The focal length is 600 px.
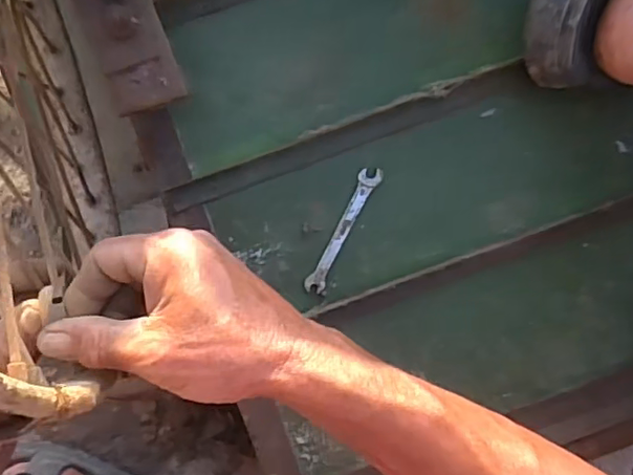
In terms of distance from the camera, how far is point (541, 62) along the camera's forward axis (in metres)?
0.417

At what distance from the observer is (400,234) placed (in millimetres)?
472

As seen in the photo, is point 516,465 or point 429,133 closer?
point 516,465

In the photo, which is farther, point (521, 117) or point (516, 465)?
point (521, 117)

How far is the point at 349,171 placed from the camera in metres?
0.454

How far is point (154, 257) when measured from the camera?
11.47 inches

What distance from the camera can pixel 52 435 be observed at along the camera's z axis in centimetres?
71.4

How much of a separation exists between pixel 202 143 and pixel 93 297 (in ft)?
0.566

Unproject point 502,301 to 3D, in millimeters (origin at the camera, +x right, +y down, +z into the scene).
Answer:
(145, 50, 471)

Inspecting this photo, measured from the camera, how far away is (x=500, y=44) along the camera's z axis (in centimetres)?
45.8

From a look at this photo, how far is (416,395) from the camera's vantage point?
0.968 ft

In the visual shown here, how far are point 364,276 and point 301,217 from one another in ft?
0.222

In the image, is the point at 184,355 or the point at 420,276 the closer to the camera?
the point at 184,355

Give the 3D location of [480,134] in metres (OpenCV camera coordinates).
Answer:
(0.126, -0.079, 0.470)

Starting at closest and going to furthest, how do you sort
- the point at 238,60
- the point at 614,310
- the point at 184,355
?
the point at 184,355
the point at 238,60
the point at 614,310

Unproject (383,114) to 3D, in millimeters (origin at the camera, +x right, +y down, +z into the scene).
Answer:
(49, -91, 452)

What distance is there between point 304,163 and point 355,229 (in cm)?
6.3

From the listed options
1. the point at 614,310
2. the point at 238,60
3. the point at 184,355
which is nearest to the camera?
the point at 184,355

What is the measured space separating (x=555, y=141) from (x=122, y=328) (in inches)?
13.99

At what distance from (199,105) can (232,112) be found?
2.4cm

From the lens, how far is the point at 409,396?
0.961 feet

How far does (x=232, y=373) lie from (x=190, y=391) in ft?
0.078

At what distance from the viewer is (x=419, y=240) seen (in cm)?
47.8
